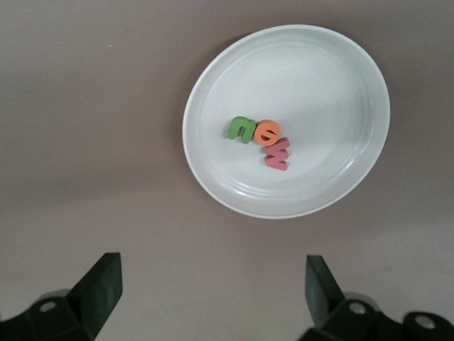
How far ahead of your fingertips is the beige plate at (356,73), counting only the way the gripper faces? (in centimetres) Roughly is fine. around 13 centimetres
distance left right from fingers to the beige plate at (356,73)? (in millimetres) 121 millimetres right
